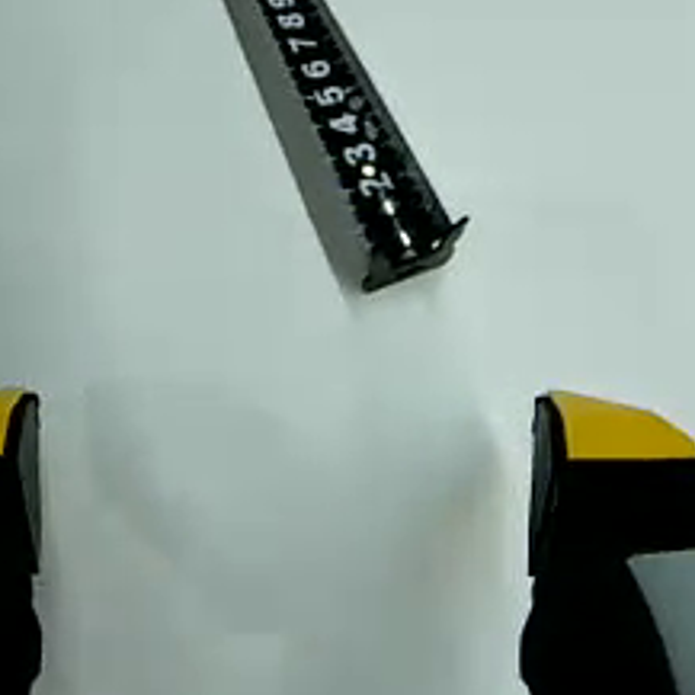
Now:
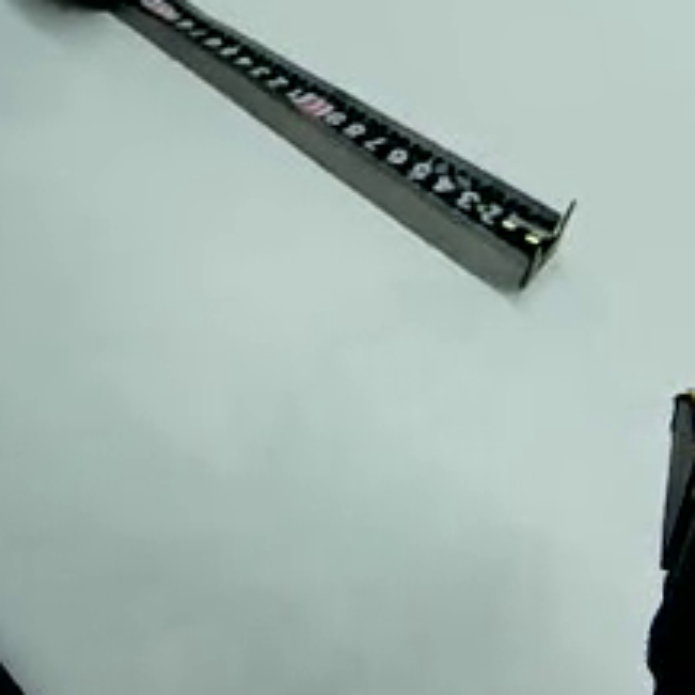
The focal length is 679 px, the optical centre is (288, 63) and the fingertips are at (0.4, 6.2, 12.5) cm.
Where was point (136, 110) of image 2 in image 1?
out of view
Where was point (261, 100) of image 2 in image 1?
out of view
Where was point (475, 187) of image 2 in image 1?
[378, 142]
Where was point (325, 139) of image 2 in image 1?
[256, 19]
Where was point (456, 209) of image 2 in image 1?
[336, 160]
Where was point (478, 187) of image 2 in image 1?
[382, 143]
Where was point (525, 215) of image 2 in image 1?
[412, 206]
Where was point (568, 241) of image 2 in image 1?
[448, 263]
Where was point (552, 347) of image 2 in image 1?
[369, 368]
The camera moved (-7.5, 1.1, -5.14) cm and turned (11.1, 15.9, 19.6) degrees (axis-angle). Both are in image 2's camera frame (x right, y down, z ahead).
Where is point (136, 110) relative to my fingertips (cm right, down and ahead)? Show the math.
Match in image 1: out of view, so can't triangulate
Depth ≈ 27.0 cm
Right of the camera ≈ -6.2 cm
Down from the camera ≈ 1.9 cm
Offset = (right, down, depth) - fingertips = (-6.2, 1.9, 27.0) - (0.4, 6.2, 12.5) = (-6.6, -4.3, 14.5) cm
Between the fingers? no
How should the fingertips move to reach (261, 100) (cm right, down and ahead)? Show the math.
Match in image 1: out of view, so can't triangulate
Depth ≈ 26.5 cm
Right of the camera = (x - centre x) × depth / focal length = (261 - 288) × 26.5 / 679 = -1.1 cm
Down from the camera = (y - centre y) × depth / focal length = (100 - 63) × 26.5 / 679 = 1.4 cm
Offset = (right, down, depth) - fingertips = (-1.1, 1.4, 26.5) - (0.4, 6.2, 12.5) = (-1.5, -4.8, 14.0) cm
Between the fingers? no
